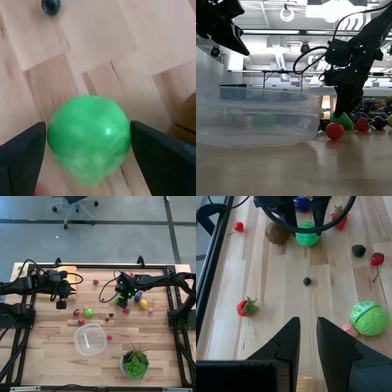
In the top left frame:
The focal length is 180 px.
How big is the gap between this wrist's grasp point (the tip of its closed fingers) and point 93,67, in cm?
5.0

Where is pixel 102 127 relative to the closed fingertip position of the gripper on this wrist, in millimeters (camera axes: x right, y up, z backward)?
(7, 4, 17)

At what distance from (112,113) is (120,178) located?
0.199 ft

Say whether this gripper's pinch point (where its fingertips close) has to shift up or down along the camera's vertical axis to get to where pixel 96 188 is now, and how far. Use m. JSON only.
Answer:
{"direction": "down", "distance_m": 0.048}

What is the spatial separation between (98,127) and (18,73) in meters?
0.09

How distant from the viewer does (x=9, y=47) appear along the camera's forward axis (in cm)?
13.9

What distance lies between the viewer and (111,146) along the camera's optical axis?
95 mm

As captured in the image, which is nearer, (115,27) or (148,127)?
(148,127)

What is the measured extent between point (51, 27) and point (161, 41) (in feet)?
0.28

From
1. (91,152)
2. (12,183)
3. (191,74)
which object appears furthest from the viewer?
(191,74)

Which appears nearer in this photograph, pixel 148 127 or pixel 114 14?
pixel 148 127

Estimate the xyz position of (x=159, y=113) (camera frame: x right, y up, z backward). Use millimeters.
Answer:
(43, -11, -133)

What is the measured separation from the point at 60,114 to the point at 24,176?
0.132 feet

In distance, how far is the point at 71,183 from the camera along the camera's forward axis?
133 mm

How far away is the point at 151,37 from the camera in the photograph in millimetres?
135

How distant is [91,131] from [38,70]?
75 millimetres

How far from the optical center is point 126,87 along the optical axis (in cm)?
13.4

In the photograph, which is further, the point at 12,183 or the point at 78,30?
the point at 78,30

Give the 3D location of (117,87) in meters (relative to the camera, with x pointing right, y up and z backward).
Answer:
(0.014, 0.007, -0.134)

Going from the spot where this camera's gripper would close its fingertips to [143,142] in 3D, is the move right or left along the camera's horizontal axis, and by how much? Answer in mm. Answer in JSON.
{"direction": "right", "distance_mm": 28}

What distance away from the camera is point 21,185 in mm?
65

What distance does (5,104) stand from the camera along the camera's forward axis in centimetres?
13.7

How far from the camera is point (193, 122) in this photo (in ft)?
0.31

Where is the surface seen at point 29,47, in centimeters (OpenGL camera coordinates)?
(-5.6, 4.1, -13.8)

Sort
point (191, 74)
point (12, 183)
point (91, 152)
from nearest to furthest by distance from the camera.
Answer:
point (12, 183) < point (91, 152) < point (191, 74)

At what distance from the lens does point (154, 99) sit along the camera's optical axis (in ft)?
0.44

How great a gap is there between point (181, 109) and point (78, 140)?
0.189 ft
